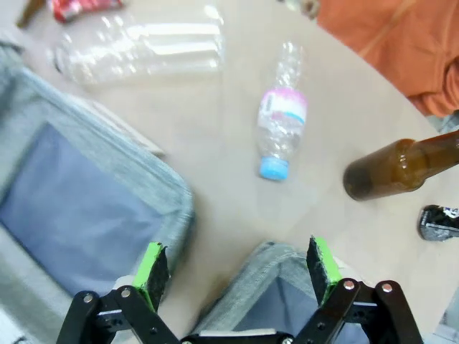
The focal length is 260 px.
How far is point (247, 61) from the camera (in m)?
0.34
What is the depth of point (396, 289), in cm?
8.3
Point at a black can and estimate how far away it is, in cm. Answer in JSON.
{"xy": [439, 223], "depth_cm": 28.0}
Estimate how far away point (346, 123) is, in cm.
33.4
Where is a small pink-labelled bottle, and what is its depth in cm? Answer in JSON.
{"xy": [281, 125], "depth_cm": 27.9}
